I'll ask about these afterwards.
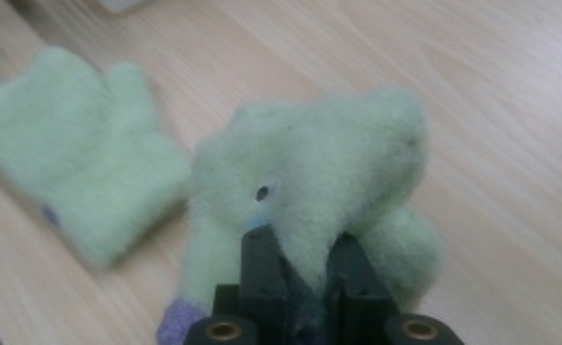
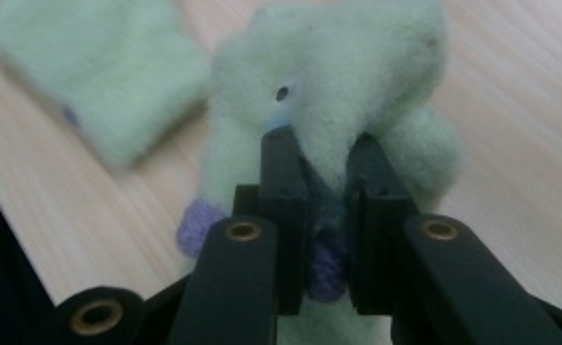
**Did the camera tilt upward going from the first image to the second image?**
no

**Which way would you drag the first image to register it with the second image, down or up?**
up

